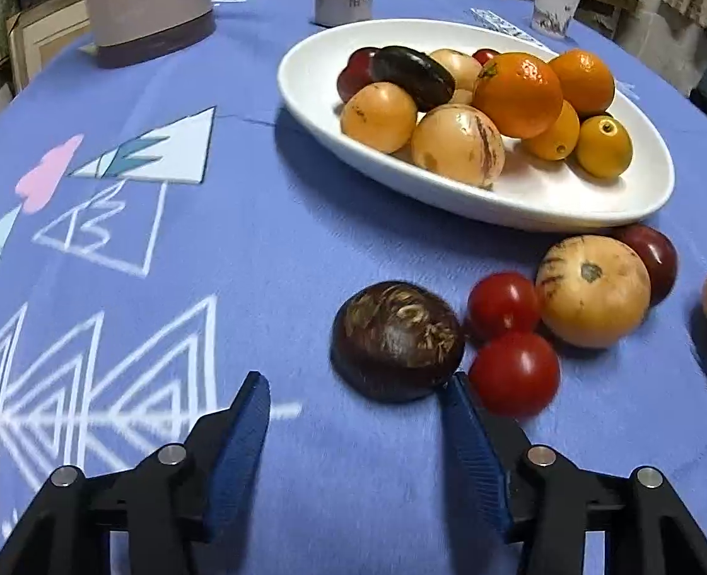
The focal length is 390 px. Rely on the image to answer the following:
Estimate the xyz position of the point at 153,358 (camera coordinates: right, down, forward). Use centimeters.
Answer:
(-7.6, 2.7, 13.1)

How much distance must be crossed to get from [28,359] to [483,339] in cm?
19.1

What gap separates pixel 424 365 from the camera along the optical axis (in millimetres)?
112

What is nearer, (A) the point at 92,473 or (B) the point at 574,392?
(A) the point at 92,473

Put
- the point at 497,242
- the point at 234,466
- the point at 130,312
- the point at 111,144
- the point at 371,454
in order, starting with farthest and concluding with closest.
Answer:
the point at 111,144, the point at 497,242, the point at 130,312, the point at 371,454, the point at 234,466

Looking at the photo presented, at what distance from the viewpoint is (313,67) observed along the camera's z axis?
22.5 centimetres

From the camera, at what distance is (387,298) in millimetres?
127

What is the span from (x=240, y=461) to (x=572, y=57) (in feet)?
0.832

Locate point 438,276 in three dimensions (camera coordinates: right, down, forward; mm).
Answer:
(35, -5, 158)

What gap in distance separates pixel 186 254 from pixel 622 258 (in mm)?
180

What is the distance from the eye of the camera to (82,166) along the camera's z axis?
208 mm

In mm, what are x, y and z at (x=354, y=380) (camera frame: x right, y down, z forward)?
(0, 31, 124)

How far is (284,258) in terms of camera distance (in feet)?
0.532

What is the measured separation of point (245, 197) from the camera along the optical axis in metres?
0.185

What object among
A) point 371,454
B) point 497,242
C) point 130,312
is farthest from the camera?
point 497,242

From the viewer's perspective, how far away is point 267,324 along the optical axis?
0.467 feet

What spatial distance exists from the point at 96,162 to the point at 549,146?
0.282 m

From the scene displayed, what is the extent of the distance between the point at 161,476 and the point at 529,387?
0.099 meters

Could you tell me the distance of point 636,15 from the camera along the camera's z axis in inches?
41.24

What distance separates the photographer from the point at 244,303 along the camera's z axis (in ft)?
0.485

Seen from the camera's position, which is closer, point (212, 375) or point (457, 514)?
point (457, 514)

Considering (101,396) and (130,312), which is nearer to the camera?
(101,396)

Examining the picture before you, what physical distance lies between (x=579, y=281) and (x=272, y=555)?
13.6 centimetres
